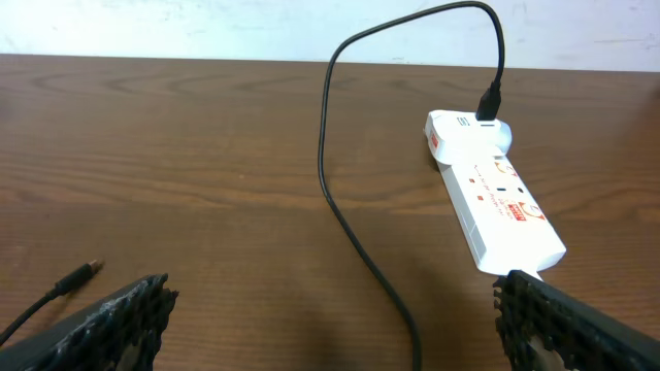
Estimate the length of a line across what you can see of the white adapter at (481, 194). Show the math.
Real size ≈ 5.6 cm
Endpoints: (454, 207), (519, 178)
Size in the image = √((519 - 454)² + (207 - 178)²) = 71 px
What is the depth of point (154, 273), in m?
0.247
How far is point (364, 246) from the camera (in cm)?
26.6
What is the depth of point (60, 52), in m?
0.569
